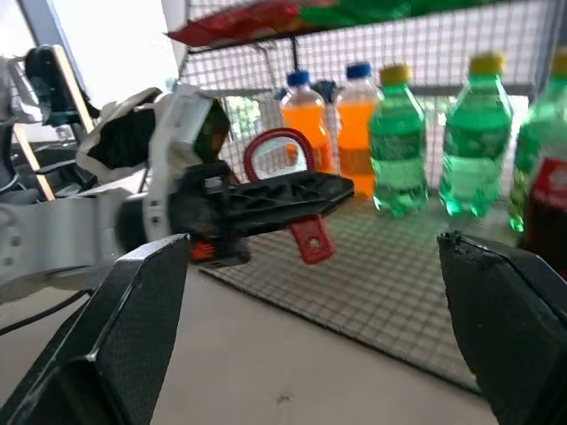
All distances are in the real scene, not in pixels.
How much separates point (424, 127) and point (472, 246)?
286 mm

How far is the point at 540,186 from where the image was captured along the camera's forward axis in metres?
0.247

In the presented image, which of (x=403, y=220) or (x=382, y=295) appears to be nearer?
(x=382, y=295)

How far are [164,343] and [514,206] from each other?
0.345m

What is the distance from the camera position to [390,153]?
0.355 m

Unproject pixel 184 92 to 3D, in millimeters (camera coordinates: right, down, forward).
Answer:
(-61, -77, 223)

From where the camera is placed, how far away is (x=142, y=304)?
0.071 m

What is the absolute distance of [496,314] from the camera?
0.072 meters

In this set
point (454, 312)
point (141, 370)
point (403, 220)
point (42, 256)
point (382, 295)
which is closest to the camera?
point (141, 370)

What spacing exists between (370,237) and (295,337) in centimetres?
15.2

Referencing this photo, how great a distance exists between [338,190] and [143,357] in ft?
0.575

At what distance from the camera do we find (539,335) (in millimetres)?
61

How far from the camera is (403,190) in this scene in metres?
0.371

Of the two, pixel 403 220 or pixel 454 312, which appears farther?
pixel 403 220

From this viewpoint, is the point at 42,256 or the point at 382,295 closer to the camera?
the point at 42,256

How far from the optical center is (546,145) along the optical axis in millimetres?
244

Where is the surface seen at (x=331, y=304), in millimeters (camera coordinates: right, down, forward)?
(43, 75, 286)

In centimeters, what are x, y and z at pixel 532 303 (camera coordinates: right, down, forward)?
(4.6, 1.7, 6.3)

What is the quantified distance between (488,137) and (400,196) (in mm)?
99

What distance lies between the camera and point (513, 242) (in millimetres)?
321

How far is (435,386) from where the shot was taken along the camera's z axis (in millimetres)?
212

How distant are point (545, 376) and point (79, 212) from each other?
239mm

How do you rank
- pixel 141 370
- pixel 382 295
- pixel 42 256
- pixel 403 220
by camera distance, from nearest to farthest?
pixel 141 370 < pixel 42 256 < pixel 382 295 < pixel 403 220
